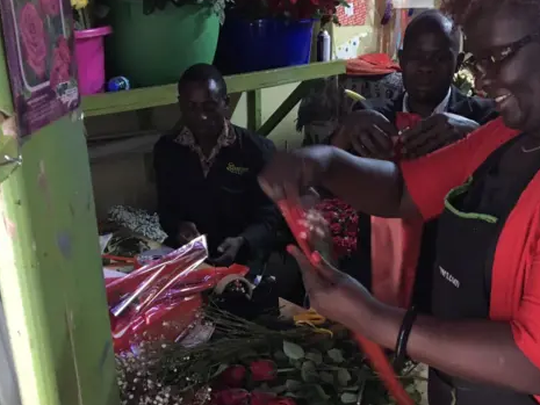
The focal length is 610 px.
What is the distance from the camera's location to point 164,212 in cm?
221

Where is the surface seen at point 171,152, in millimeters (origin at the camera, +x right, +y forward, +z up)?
(-348, 2192, 175)

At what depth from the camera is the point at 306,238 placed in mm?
998

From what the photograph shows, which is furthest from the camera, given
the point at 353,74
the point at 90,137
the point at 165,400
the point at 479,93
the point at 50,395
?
the point at 353,74

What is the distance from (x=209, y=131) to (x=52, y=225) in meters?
1.42

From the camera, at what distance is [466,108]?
1800 mm

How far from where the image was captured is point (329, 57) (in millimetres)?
2454

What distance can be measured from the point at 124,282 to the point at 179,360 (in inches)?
8.7

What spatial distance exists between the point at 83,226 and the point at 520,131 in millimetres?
687

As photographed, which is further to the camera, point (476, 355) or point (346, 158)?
point (346, 158)

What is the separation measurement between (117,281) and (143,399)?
285 mm

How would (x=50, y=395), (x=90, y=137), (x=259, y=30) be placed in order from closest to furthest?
(x=50, y=395) < (x=259, y=30) < (x=90, y=137)

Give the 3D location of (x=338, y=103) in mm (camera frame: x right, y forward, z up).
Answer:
(336, 3004, 482)

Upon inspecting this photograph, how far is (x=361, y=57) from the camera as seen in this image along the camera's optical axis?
3157mm

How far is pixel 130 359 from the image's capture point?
48.5 inches

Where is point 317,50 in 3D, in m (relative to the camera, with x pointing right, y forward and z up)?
(0.18, 2.35, 0.58)

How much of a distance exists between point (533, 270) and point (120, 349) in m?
0.84

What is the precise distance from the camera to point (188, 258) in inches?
57.9

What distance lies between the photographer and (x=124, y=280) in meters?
1.36

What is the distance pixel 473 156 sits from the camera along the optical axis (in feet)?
3.57

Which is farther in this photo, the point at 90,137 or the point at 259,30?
the point at 90,137

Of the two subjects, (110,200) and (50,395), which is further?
(110,200)

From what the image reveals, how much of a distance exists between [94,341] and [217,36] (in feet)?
3.91
